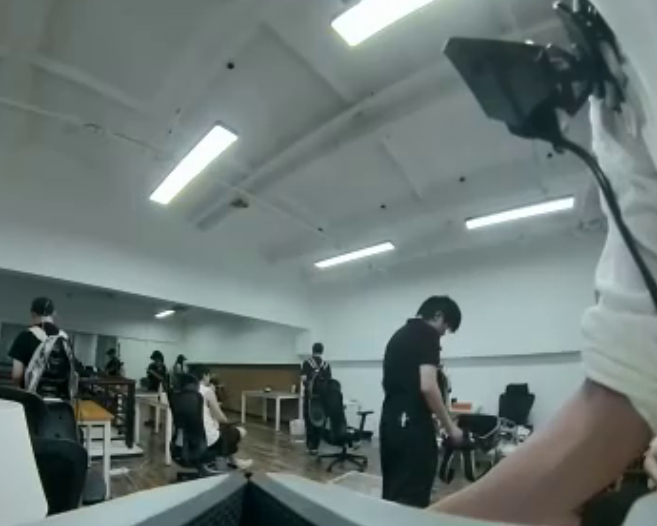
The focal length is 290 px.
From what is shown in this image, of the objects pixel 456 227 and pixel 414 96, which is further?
pixel 456 227

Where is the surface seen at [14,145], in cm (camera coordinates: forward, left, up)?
(218.7, 352.9, 173.1)

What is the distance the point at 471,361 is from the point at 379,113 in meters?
3.54

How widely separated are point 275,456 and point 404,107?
14.334ft

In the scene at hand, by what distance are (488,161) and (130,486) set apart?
5106 millimetres

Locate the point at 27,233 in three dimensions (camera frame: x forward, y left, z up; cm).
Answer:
(221.0, 328.9, 57.0)

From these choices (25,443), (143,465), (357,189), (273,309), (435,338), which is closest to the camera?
(25,443)

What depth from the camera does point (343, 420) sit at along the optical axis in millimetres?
3290

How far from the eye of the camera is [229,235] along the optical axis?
15.331ft

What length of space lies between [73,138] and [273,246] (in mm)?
3494

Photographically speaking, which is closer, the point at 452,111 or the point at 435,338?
the point at 435,338

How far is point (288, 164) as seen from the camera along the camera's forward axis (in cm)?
329.2

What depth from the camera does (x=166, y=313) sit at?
4.96 meters

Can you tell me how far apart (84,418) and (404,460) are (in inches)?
94.14

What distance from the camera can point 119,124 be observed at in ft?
8.40

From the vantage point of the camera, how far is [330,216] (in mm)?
4454

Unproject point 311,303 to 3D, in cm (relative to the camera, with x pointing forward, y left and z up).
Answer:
(591.9, 33.6, -82.7)

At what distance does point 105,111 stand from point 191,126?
3.034ft

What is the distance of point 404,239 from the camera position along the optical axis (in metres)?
4.78

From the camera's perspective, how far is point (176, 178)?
2.33m

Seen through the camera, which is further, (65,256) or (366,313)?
(366,313)

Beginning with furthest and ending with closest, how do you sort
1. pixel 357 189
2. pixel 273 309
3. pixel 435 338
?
pixel 273 309, pixel 357 189, pixel 435 338

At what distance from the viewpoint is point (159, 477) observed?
6.726 ft
